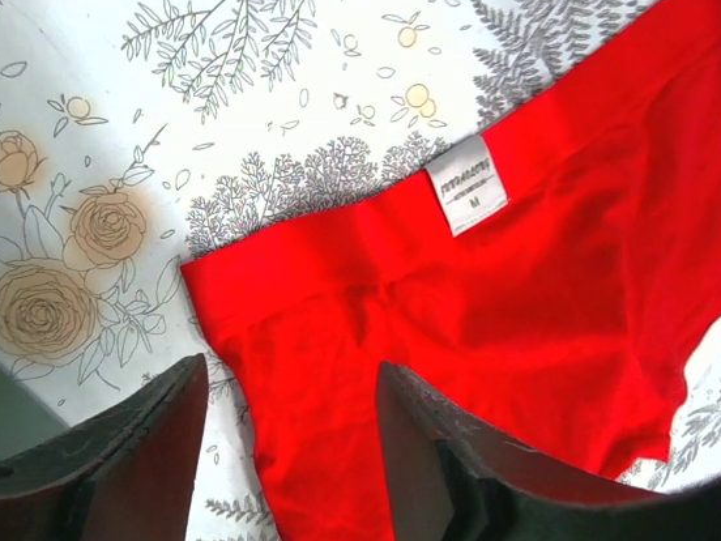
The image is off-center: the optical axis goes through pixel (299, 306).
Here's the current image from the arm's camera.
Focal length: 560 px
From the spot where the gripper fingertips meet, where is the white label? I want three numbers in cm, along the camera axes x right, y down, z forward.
(8.0, -7.0, 10.6)
